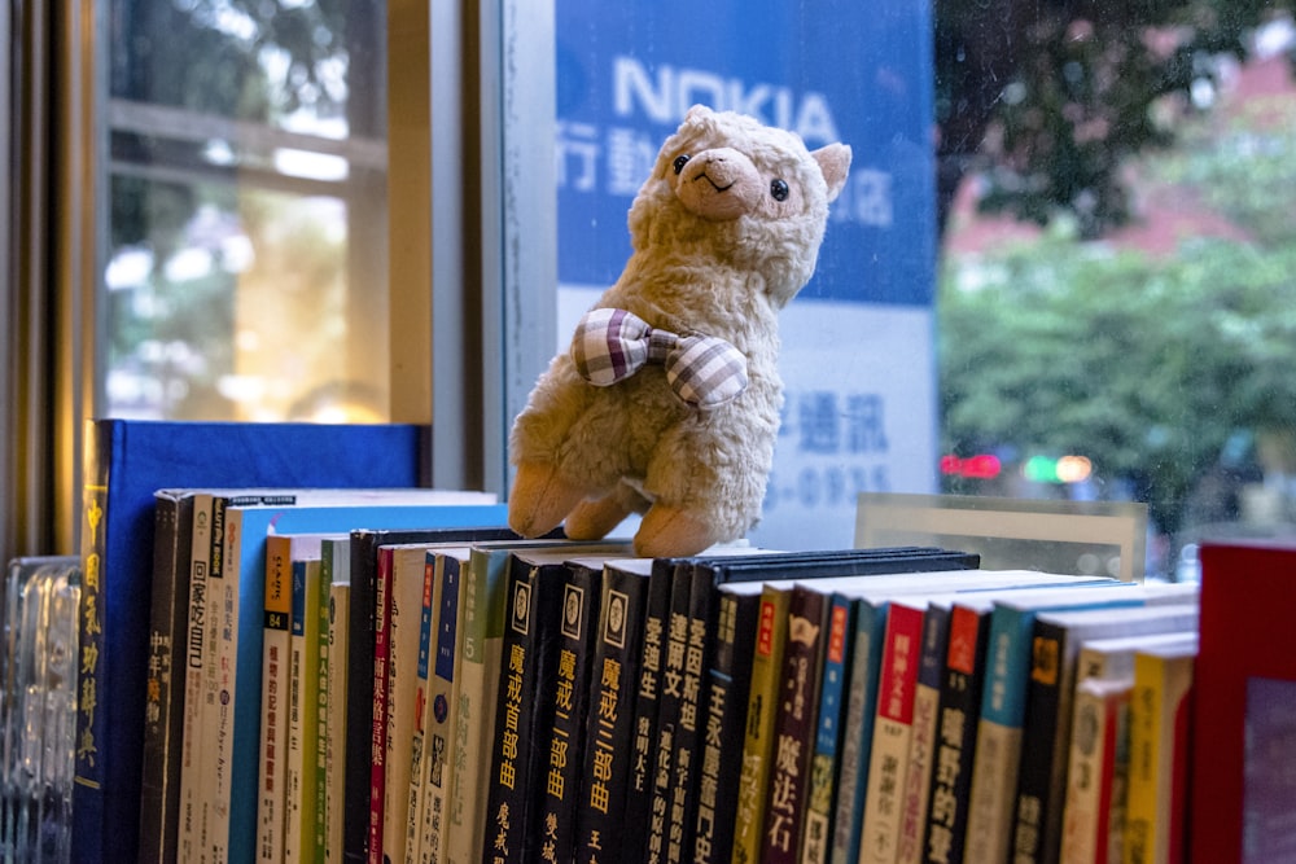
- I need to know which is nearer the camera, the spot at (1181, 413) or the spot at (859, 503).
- Looks like the spot at (1181, 413).
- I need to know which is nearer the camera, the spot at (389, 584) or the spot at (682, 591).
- Looks like the spot at (682, 591).
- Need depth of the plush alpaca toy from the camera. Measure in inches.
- Roughly 32.9 in.
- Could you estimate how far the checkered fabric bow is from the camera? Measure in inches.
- 33.1 in.
